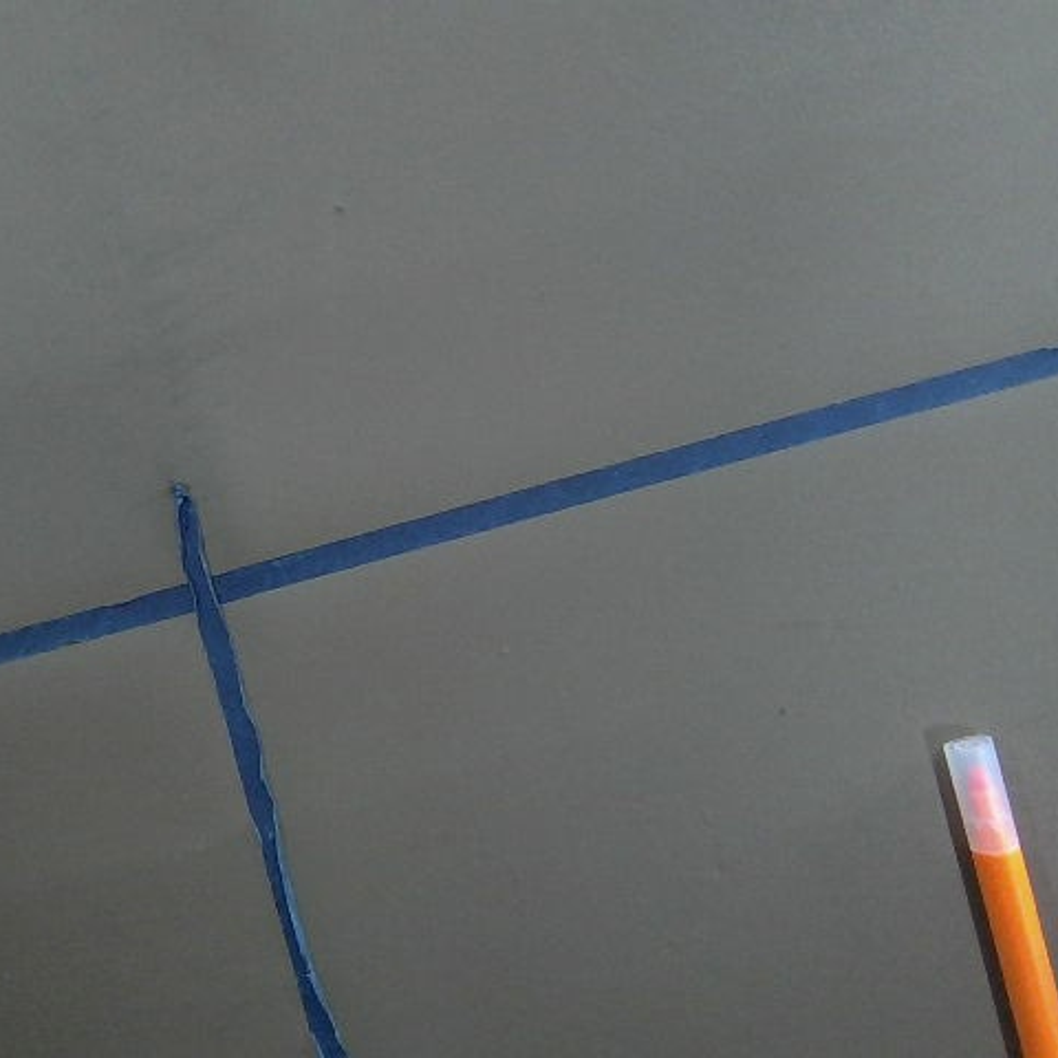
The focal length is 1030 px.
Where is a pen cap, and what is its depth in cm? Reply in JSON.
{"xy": [973, 759], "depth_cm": 34.1}
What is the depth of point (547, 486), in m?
0.341
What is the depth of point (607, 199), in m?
0.340
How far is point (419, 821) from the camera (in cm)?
34.2
